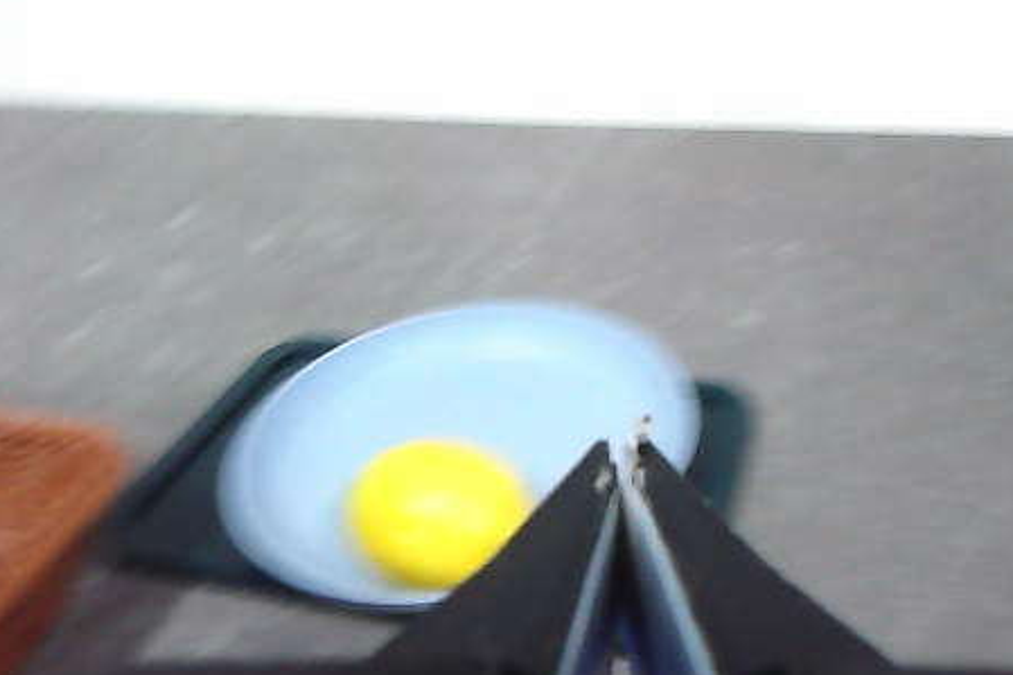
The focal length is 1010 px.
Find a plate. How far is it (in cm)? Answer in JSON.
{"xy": [492, 389], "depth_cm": 50.2}
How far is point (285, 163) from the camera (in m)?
0.78
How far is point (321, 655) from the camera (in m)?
0.39
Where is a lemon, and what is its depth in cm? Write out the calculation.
Location: (432, 511)
Edge pixels: (372, 568), (489, 451)
Span in pixels = sqrt((489 - 372)**2 + (568 - 451)**2) = 165 px
Actual span ~ 5.9 cm
Distance = focal length * actual span / span in pixels = 1010 * 5.9 / 165 = 36.1 cm
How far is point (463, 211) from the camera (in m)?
0.70
